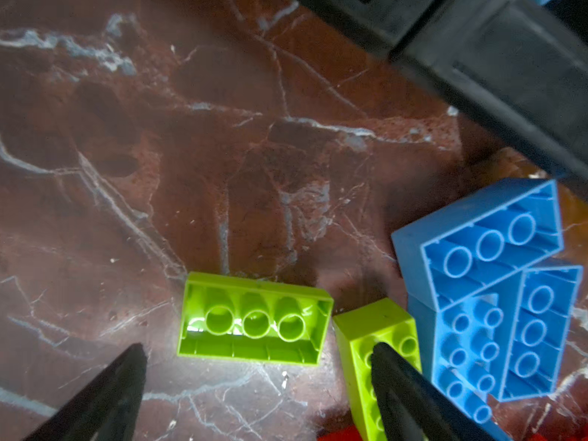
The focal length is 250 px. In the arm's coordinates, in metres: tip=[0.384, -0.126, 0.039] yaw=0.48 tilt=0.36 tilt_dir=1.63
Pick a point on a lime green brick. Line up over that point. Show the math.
Lime green brick: pixel (251, 320)
Where the gripper would land: (253, 334)
Gap right in the image ≈ 0.000 m
Gap up in the image ≈ 0.004 m
Image right, in the arm's axes = (cos(yaw), sin(yaw)) = (cos(0.48), sin(0.48)) = (0.887, 0.462)
Image up, in the arm's axes = (-sin(yaw), cos(yaw)) = (-0.462, 0.887)
Move = gap right · image right + gap up · image up = 0.000 · (0.887, 0.462) + 0.004 · (-0.462, 0.887) = (-0.002, 0.004) m
Goal = tip + move = (0.384, -0.126) + (-0.002, 0.004) = (0.382, -0.122) m
Distance to move = √((-0.002)² + 0.004²) = 0.004 m
Lined up before moving (within 0.02 m)? 0.004 < 0.02, so yes
